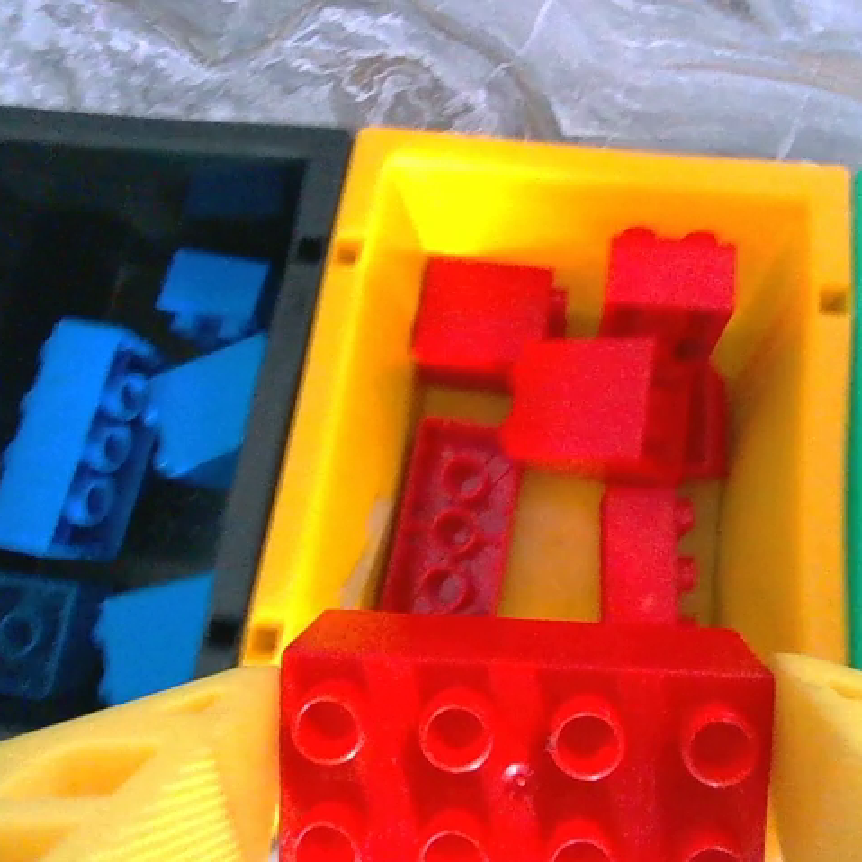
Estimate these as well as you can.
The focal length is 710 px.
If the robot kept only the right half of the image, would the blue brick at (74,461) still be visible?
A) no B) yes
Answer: A
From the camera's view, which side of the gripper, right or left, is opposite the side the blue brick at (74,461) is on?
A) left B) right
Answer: B
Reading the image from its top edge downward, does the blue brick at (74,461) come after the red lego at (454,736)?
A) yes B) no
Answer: B
